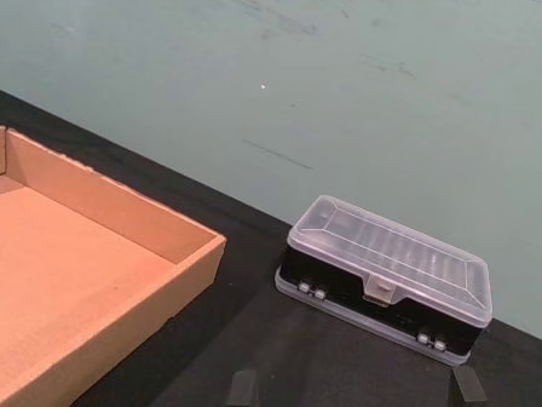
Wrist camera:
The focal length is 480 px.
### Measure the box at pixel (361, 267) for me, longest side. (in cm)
about 15.4 centimetres

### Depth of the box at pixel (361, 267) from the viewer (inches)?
about 13.5 inches

